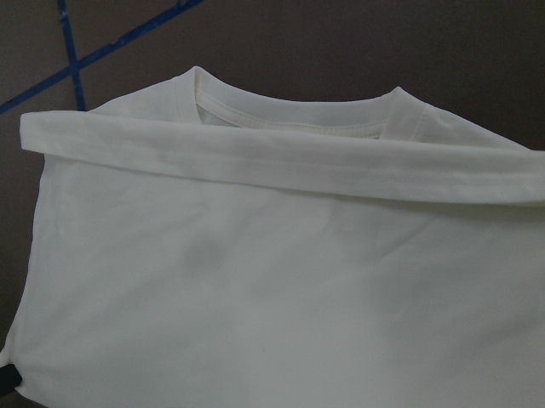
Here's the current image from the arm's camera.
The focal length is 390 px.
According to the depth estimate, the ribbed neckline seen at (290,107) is 29.7 cm from the camera.
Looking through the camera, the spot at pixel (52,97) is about 39.1 cm away.
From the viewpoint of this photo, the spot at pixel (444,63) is 26.3 cm away.
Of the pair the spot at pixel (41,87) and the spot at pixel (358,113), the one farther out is the spot at pixel (41,87).
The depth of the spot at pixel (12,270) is 39.8 cm.
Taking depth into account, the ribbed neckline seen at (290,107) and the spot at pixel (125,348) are 24.0 cm apart.
